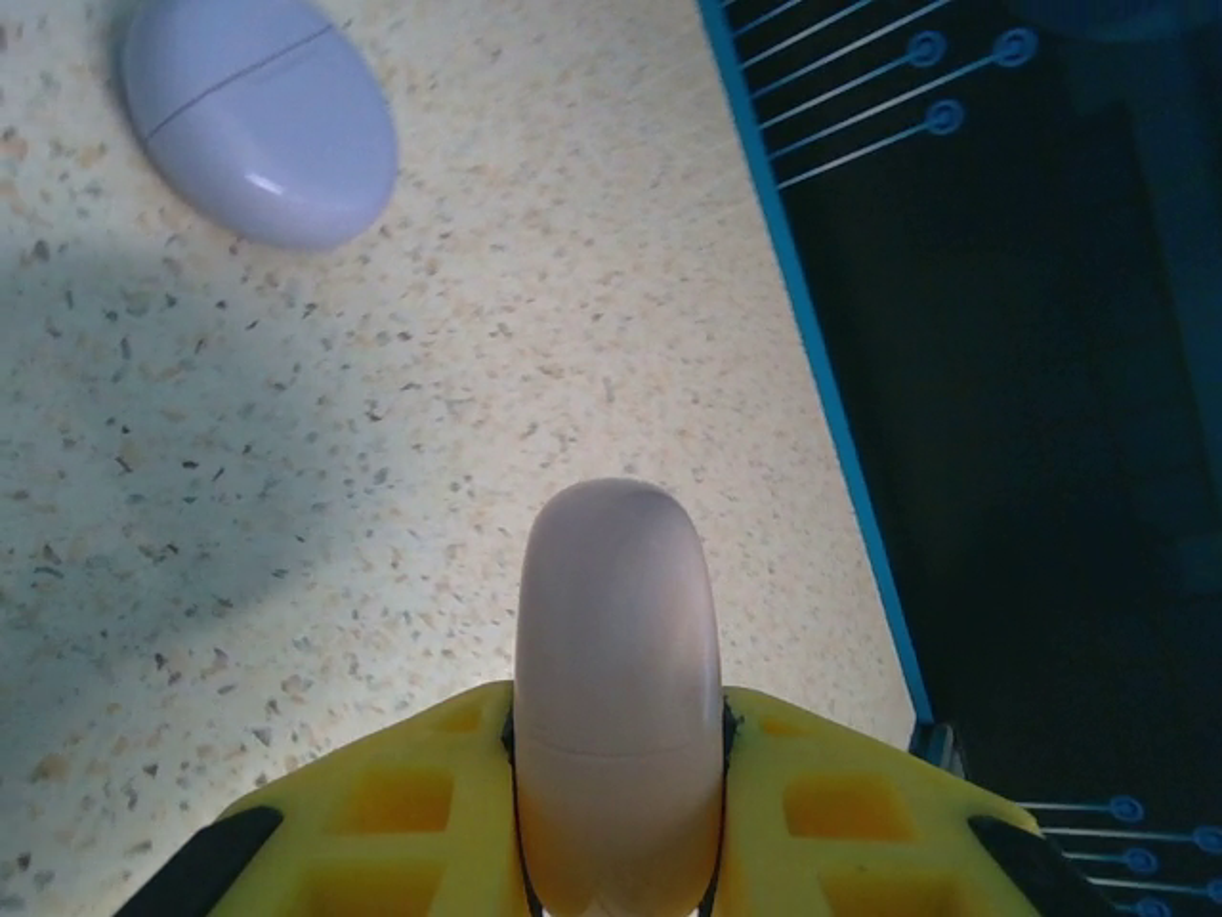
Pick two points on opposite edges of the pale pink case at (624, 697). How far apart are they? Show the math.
Physical span ≈ 2.1 cm
Opposite edges: (514, 697), (722, 697)
Span in the image = 722 - 514 = 208 px
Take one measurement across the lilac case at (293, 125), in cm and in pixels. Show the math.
Physical span ≈ 4.5 cm
Opposite edges: (130, 125), (392, 125)
Span in the image = 392 - 130 = 262 px
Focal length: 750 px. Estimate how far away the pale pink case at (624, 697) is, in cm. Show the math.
Depth = focal length * physical span / span in the image = 750 * 2.1 / 208 = 7.6 cm
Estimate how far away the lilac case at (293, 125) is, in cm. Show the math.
Depth = focal length * physical span / span in the image = 750 * 4.5 / 262 = 12.9 cm
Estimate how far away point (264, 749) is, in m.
0.123
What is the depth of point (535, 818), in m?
0.072
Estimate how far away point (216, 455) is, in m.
0.127
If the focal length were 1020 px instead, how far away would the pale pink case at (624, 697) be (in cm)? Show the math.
Depth = focal length * physical span / span in the image = 1020 * 2.1 / 208 = 10.3 cm
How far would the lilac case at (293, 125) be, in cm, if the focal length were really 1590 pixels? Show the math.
Depth = focal length * physical span / span in the image = 1590 * 4.5 / 262 = 27.3 cm
